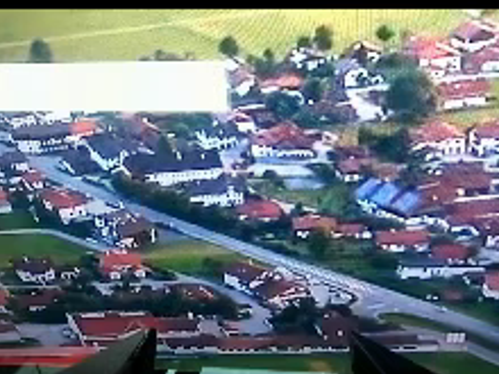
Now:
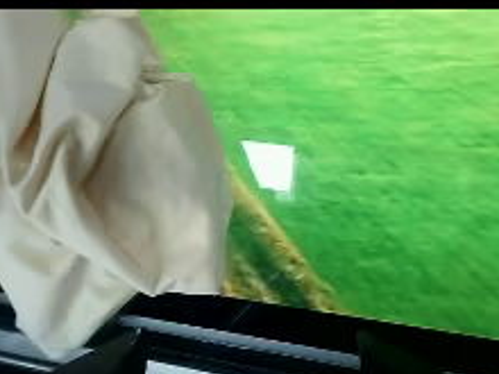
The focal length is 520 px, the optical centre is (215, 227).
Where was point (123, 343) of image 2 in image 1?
on the gripper
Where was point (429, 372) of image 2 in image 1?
on the gripper
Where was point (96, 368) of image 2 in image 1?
on the gripper
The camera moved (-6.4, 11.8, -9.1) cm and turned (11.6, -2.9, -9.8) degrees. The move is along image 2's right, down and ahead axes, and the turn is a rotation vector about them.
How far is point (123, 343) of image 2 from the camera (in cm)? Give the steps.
In image 1: it moves with the camera, so can't triangulate
Depth by eye: about 17.5 cm
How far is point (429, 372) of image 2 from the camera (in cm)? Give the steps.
In image 1: it moves with the camera, so can't triangulate
Depth by eye: about 14.8 cm
